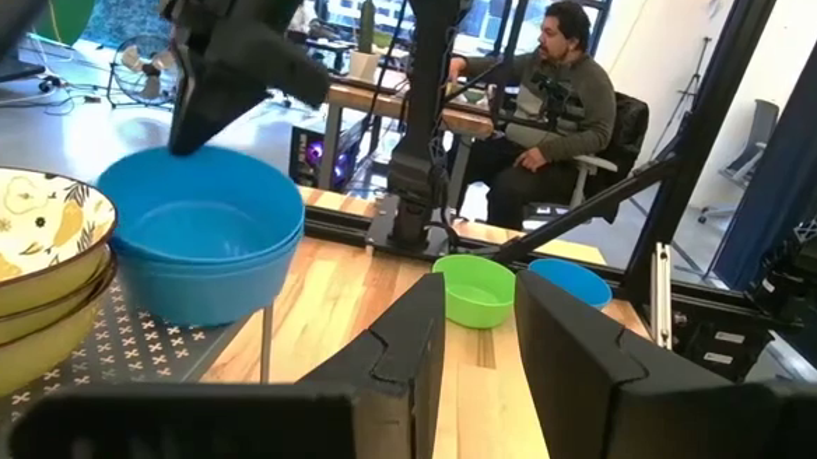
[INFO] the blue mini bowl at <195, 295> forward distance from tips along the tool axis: 0.128 m
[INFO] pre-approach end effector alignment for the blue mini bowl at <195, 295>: Left by 0.151 m and down by 0.075 m
